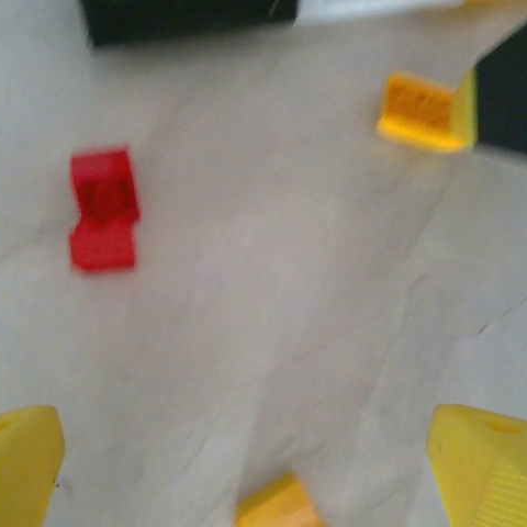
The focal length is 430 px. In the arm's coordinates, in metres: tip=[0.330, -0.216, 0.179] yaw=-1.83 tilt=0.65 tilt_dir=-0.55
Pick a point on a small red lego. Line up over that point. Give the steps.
Small red lego: pixel (102, 246)
Spot straight below the gripper: (185, 373)
Offset right in the picture: about -0.045 m
Offset up in the picture: about 0.066 m
Picture right, in the arm's axes = (cos(yaw), sin(yaw)) = (cos(-1.83), sin(-1.83)) = (-0.256, -0.967)
Picture up, in the arm's axes = (-sin(yaw), cos(yaw)) = (0.967, -0.256)
Move = offset right * picture right + offset up * picture up = -0.045 * (-0.256, -0.967) + 0.066 * (0.967, -0.256) = (0.075, 0.027) m
Target = tip + move = (0.330, -0.216) + (0.075, 0.027) = (0.405, -0.189) m
Length of the move = sqrt(0.075^2 + 0.027^2) = 0.080 m
Lined up before the move (within 0.02 m)? 0.080 >= 0.02, so no
